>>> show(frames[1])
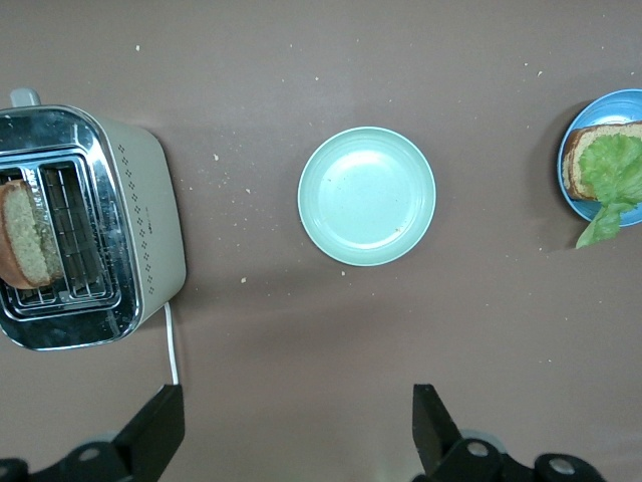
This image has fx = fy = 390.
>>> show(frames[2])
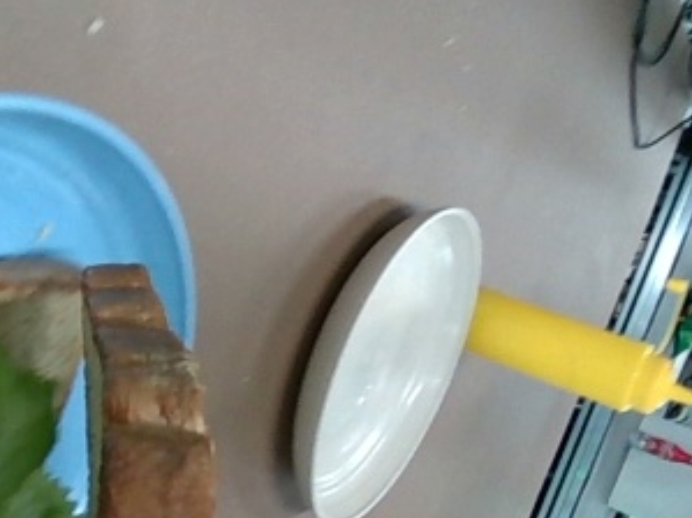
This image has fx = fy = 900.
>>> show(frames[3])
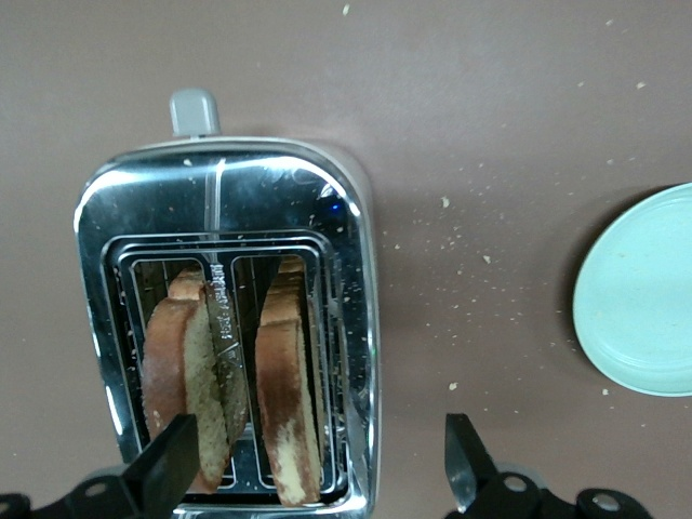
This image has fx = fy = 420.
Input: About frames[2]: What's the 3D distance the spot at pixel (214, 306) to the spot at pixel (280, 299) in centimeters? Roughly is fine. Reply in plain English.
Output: Estimated: 6 centimetres.
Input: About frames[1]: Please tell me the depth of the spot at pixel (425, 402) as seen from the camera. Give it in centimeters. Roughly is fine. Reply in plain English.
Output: 13 centimetres from the camera.
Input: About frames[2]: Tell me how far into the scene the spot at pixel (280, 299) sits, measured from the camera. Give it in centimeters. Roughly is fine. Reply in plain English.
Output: 43 centimetres.
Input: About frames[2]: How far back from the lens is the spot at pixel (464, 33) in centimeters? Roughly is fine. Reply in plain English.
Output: The depth is 52 centimetres.
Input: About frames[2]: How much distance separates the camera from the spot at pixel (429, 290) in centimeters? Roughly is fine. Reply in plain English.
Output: Roughly 58 centimetres from the viewpoint.
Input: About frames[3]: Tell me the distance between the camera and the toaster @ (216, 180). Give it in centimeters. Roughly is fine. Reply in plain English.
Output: Close to 19 centimetres.
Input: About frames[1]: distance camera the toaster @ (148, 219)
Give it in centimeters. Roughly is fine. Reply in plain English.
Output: 45 centimetres or so.
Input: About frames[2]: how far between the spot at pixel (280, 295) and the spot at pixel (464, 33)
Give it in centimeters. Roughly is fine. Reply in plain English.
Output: roughly 20 centimetres
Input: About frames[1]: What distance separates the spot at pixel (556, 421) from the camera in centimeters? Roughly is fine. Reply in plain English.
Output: 66 centimetres from the camera.
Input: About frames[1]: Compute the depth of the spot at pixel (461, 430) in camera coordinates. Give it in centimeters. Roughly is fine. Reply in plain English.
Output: Approximately 65 centimetres.
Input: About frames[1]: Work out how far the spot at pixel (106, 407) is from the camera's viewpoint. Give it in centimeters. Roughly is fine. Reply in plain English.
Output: It's roughly 61 centimetres from the lens.
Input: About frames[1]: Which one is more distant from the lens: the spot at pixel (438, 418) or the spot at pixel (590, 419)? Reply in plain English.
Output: That would be the spot at pixel (590, 419).
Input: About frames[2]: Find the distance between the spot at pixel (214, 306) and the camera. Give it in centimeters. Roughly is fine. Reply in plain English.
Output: Around 38 centimetres.
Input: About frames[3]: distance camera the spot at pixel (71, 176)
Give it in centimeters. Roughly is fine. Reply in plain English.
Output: It's 38 centimetres away.
